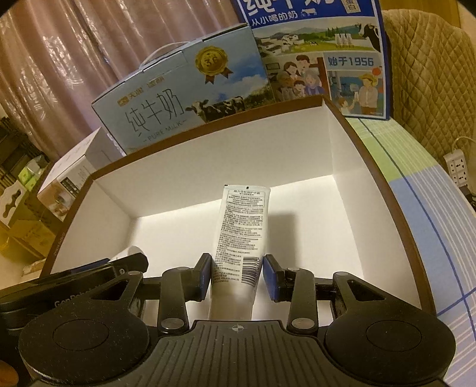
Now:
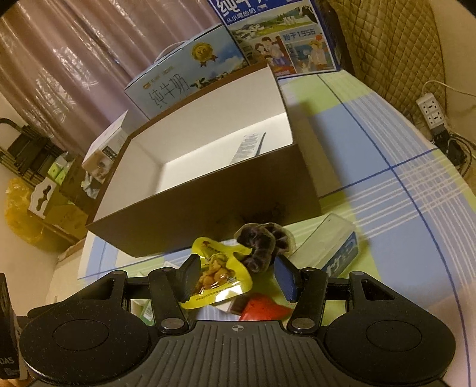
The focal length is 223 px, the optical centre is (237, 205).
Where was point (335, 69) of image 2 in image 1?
[384, 117]
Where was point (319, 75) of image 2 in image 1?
[362, 120]
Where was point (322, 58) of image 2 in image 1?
[372, 99]
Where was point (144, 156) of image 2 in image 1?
[110, 205]
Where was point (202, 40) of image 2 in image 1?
[213, 43]
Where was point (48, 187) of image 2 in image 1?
[18, 191]
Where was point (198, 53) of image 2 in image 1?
[206, 62]
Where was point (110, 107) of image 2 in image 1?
[92, 111]
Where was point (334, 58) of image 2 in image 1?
[387, 103]
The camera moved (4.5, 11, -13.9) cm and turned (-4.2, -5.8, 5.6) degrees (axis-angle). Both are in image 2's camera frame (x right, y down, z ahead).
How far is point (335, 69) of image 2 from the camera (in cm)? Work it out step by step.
Match in image 1: (384, 117)
Lens distortion: too large to triangulate
Depth ≈ 40.5 cm
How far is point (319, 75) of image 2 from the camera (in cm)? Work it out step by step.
Match in image 1: (362, 120)
Lens distortion: too large to triangulate
Depth ≈ 43.4 cm
